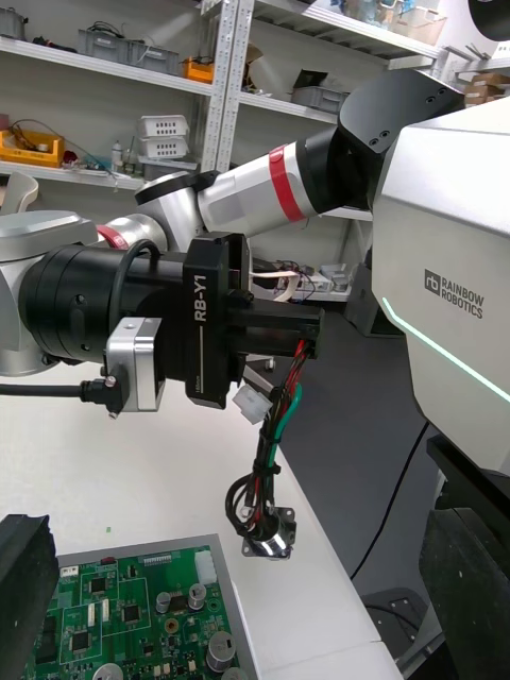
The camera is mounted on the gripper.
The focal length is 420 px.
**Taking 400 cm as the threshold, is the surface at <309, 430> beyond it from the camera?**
No.

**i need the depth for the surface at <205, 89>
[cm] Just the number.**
256

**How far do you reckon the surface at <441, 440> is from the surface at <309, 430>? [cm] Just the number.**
173

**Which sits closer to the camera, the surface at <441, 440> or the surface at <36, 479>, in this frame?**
surface at <441, 440>

